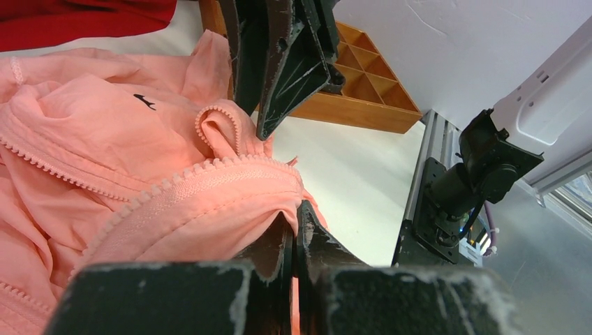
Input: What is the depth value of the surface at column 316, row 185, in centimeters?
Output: 36.6 cm
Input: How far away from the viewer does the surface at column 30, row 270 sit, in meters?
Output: 0.164 m
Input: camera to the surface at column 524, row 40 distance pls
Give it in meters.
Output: 0.553 m
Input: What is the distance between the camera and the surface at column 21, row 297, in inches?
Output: 6.2 in
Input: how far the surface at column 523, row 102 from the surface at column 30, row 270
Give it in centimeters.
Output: 44.5 cm
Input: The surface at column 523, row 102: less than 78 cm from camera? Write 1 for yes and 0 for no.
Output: 1
